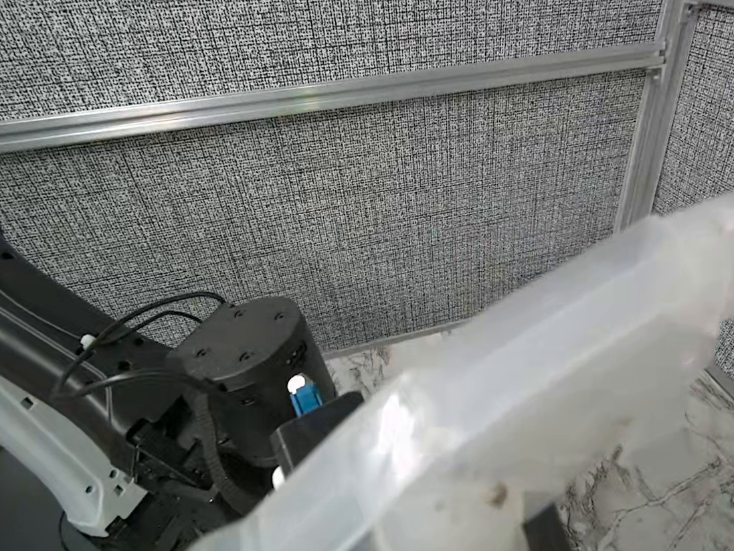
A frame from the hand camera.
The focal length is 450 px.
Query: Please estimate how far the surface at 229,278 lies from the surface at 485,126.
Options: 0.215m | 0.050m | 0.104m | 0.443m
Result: 0.443m
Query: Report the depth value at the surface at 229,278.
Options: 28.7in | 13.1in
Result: 28.7in
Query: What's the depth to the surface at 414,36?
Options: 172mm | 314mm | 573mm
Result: 573mm
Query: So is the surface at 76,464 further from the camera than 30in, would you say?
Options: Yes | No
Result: No
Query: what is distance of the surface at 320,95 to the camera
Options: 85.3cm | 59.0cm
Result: 59.0cm
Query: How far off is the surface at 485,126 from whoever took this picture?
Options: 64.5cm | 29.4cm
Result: 64.5cm
